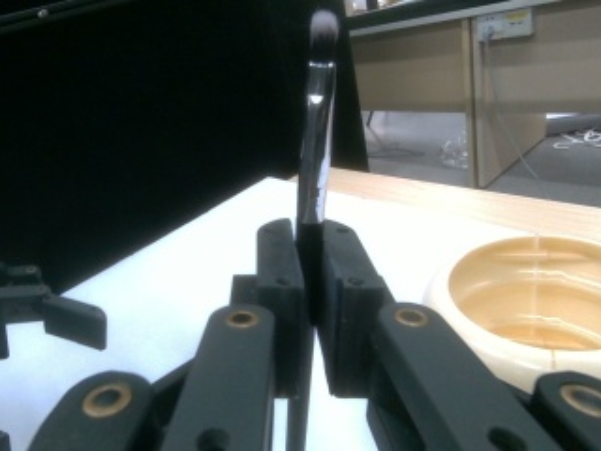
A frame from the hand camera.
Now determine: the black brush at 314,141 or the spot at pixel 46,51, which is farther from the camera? The spot at pixel 46,51.
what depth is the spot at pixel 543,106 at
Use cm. Approximately 146.3 cm.
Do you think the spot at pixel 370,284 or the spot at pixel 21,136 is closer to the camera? The spot at pixel 370,284.
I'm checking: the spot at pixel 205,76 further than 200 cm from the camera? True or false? False.
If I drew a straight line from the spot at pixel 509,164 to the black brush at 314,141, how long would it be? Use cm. Approximately 192.6 cm.
